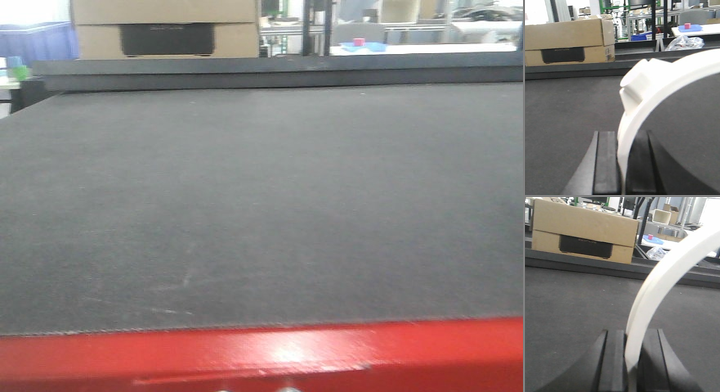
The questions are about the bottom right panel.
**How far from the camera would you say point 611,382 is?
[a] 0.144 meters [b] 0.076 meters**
[b] 0.076 meters

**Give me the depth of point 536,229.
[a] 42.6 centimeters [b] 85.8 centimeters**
[b] 85.8 centimeters

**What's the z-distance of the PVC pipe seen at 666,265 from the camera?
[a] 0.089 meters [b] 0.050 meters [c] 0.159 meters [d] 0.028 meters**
[a] 0.089 meters

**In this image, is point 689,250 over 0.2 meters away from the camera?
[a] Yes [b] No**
[b] No

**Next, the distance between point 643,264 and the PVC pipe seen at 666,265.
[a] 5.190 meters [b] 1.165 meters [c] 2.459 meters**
[b] 1.165 meters

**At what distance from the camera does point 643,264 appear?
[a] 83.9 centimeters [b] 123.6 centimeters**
[b] 123.6 centimeters

